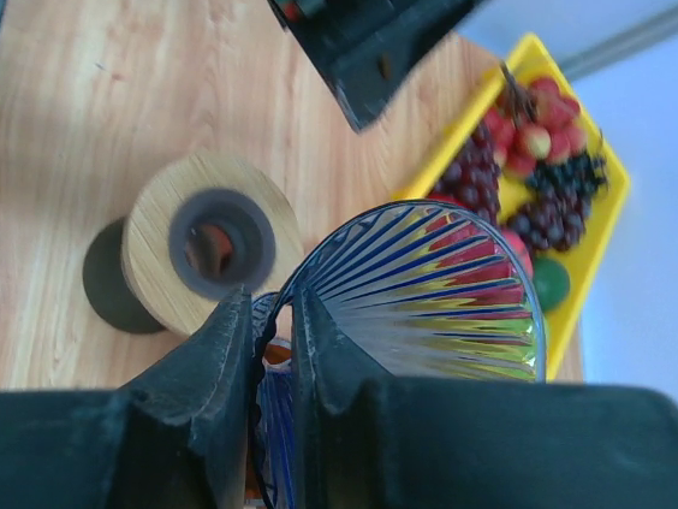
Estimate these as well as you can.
How far does the spot at pixel x=69, y=120 lie from the point of view of this shot? Reply in plain English. -> The spot at pixel x=69, y=120 sits about 36.0 cm away.
Depth check: which is nearer the camera, the spot at pixel x=19, y=99 or the wooden collar at x=180, y=250? Reply in plain English. -> That's the wooden collar at x=180, y=250.
is the spot at pixel x=391, y=88 further away than 10 cm from cam
True or false? -> true
Of the two, the spot at pixel x=659, y=376 and the spot at pixel x=186, y=276, which is closest to the camera? Reply in plain English. -> The spot at pixel x=186, y=276.
How much is the distance from the wooden collar at x=180, y=250 to the spot at pixel x=391, y=88? Reply in plain English. -> Close to 12.5 cm.
Which is nearer to us in this shot, the spot at pixel x=329, y=291 or the spot at pixel x=604, y=15? Reply in plain English. -> The spot at pixel x=329, y=291, I think.
I'd like to know the distance between the spot at pixel x=186, y=276 and the spot at pixel x=19, y=99. Reply in plain English. -> ~21.8 cm
